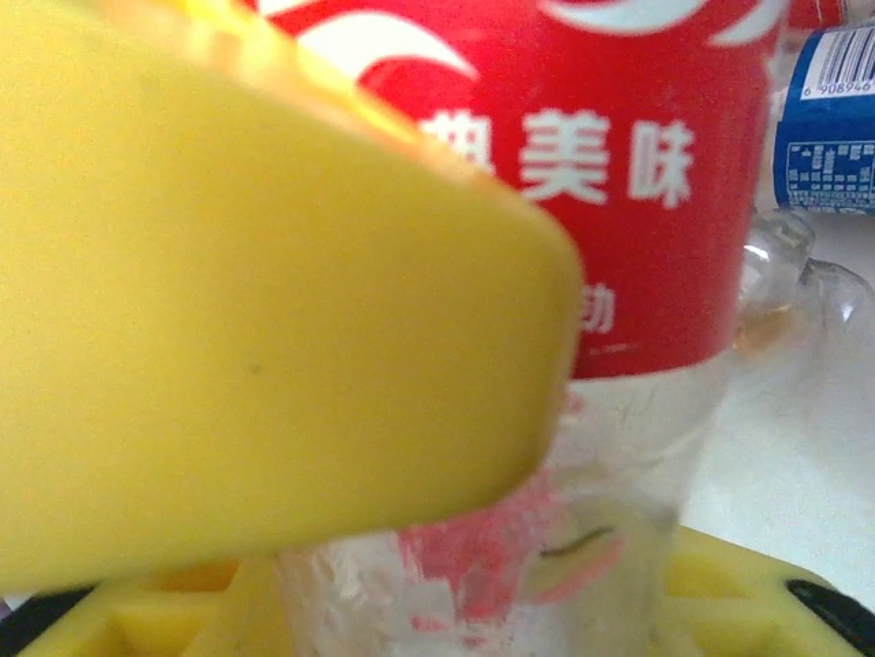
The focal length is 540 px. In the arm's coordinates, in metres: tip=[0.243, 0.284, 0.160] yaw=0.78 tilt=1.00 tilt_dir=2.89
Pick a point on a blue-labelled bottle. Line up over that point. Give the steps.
Blue-labelled bottle: at (827, 123)
Where the gripper would land: (681, 521)
Error right in the image ≈ 0.071 m
Error up in the image ≈ 0.106 m
Image right, in the arm's axes = (cos(yaw), sin(yaw)) = (cos(0.78), sin(0.78)) = (0.711, 0.703)
Image up, in the arm's axes = (-sin(yaw), cos(yaw)) = (-0.703, 0.711)
Move = error right * image right + error up * image up = 0.071 * (0.711, 0.703) + 0.106 * (-0.703, 0.711) = (-0.024, 0.125) m
Target = tip + move = (0.243, 0.284) + (-0.024, 0.125) = (0.219, 0.409) m
Length of the move = sqrt((-0.024)^2 + 0.125^2) = 0.127 m
Lined up already (within 0.02 m)? 0.127 >= 0.02, so no
